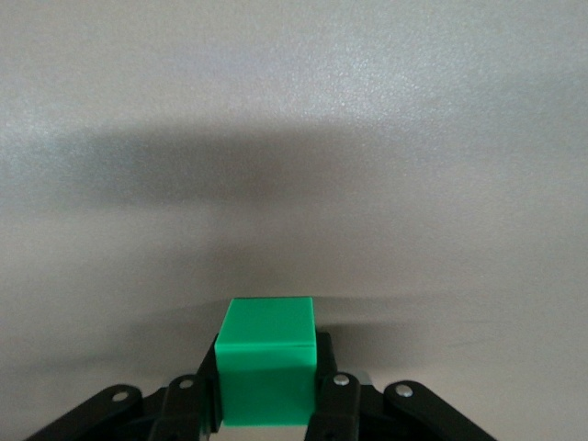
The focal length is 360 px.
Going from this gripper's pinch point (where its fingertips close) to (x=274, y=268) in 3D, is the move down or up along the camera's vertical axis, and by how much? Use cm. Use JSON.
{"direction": "up", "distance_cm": 4.0}

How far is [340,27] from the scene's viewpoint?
0.408ft

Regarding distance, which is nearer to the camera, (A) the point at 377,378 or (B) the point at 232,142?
(B) the point at 232,142

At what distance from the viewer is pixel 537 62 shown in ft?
0.42

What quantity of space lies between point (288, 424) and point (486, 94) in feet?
0.46

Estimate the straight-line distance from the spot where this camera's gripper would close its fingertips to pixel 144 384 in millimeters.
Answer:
62

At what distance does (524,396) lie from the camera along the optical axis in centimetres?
16.5

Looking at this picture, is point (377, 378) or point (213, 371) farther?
point (377, 378)

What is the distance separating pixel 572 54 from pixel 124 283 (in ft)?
0.64

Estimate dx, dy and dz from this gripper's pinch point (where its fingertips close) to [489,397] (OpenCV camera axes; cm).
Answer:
(10.2, 2.3, 0.2)

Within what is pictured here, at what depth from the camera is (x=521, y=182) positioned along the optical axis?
139 mm

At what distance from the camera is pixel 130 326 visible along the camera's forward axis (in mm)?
157

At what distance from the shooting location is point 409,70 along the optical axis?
128 mm

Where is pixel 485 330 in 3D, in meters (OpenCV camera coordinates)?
(0.084, 0.048, 0.156)

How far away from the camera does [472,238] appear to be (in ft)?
0.47

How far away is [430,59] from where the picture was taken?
12.7cm

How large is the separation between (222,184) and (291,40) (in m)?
0.06

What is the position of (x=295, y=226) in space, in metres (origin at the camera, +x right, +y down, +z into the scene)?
(0.000, 0.002, 0.144)

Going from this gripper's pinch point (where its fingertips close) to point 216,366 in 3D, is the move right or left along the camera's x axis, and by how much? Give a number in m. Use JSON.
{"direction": "left", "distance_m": 0.019}

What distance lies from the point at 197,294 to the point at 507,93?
0.478ft

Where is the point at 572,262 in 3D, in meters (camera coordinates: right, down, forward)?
(0.116, 0.017, 0.147)

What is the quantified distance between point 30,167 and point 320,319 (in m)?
0.13

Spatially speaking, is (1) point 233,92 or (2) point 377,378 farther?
(2) point 377,378

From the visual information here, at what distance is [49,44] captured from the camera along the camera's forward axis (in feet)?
0.42

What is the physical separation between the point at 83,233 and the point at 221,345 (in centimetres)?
7.6
